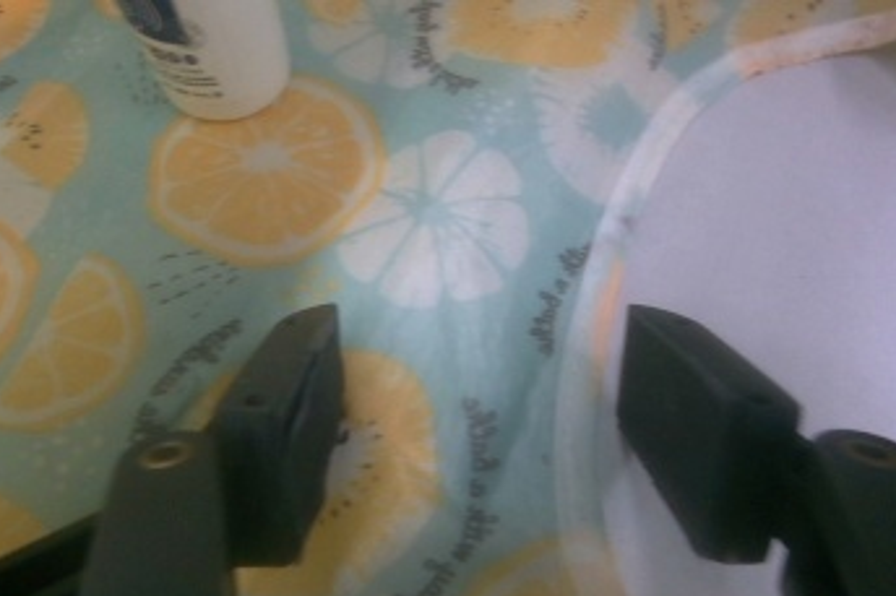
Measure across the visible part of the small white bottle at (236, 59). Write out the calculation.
True size: about 2.9 cm
Opposite edges: (149, 59), (287, 59)
Size in pixels = 287 - 149 = 138 px
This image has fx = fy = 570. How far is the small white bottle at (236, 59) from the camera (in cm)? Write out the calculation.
Depth = focal length * true size / size in pixels = 570 * 2.9 / 138 = 12.0 cm
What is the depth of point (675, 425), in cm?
7.6
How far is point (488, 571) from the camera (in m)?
0.085
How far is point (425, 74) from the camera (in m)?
0.132
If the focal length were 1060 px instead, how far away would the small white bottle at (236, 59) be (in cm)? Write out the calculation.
Depth = focal length * true size / size in pixels = 1060 * 2.9 / 138 = 22.3 cm
